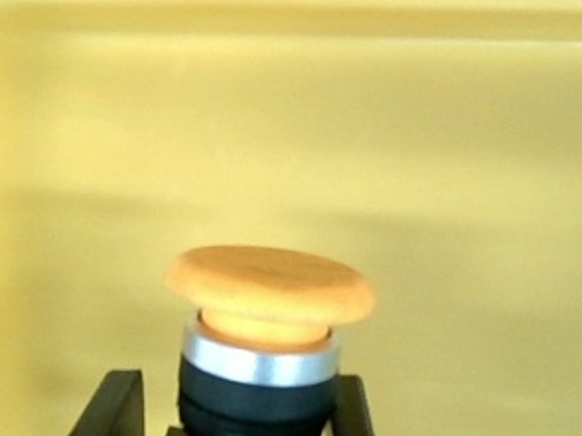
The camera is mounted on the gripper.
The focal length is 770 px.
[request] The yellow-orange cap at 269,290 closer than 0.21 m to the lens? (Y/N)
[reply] Y
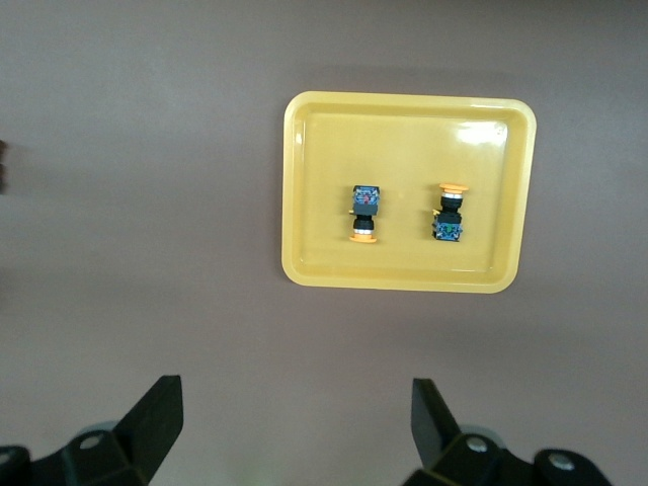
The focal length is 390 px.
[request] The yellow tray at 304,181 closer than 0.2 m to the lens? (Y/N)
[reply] N
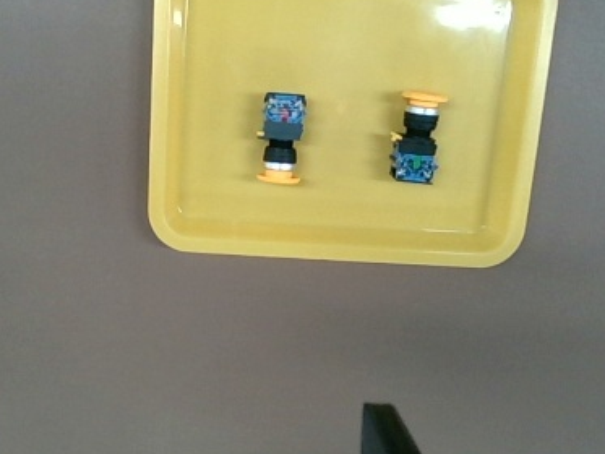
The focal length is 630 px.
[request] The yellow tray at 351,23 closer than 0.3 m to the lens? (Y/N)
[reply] N
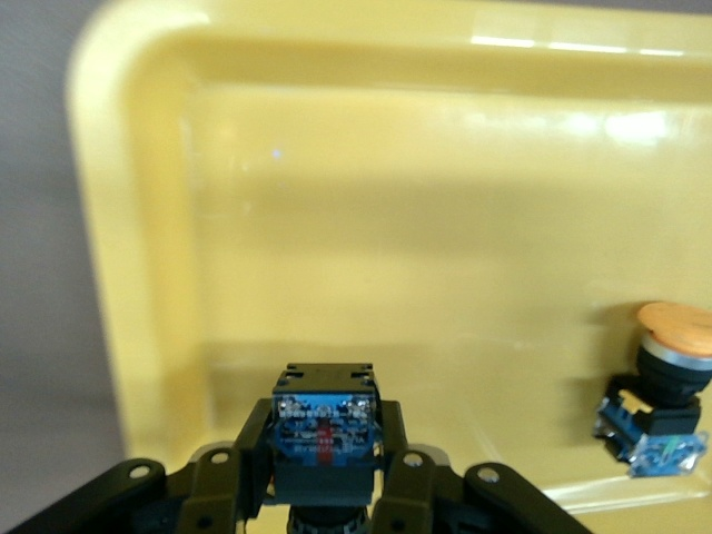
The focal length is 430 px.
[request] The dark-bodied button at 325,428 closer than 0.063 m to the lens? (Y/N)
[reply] N
